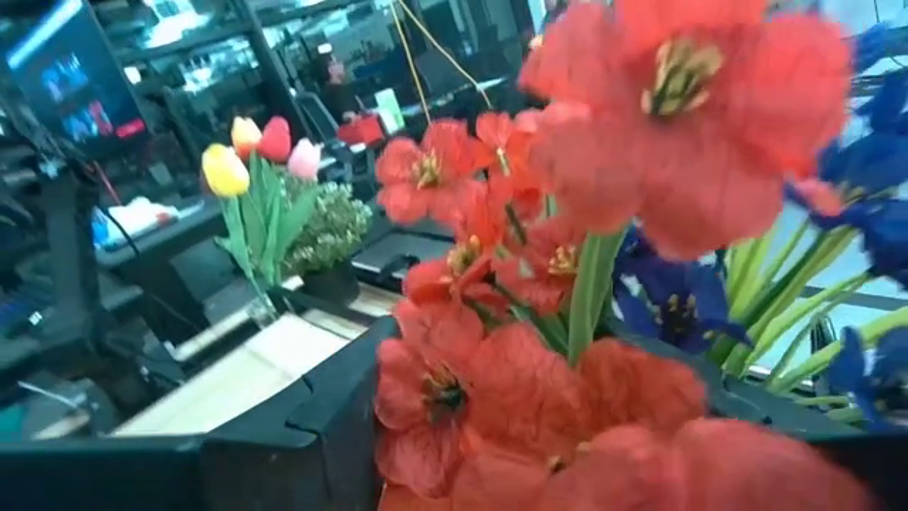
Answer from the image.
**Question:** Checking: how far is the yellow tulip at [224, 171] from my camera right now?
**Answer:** 39.5 centimeters

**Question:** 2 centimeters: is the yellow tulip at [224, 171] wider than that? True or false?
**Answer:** True

